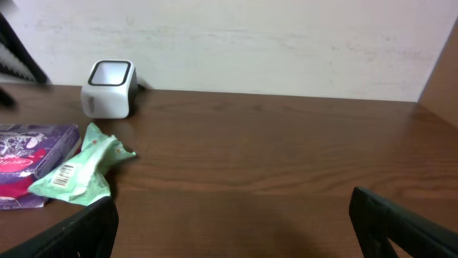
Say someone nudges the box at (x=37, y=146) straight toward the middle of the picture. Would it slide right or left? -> right
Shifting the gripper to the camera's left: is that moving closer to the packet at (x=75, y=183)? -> yes
